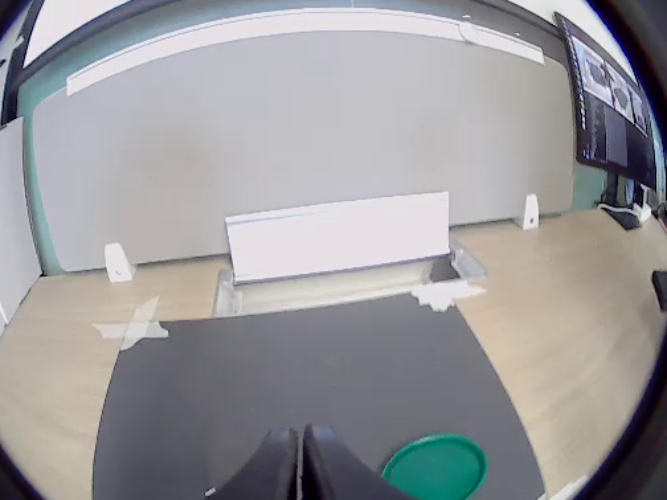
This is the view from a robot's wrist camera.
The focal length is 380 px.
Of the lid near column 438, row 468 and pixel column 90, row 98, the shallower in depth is the lid near column 438, row 468.
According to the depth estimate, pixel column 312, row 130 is 0.443 meters from the camera.
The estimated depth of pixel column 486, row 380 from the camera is 0.293 meters.
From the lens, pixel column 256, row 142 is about 0.439 meters away.
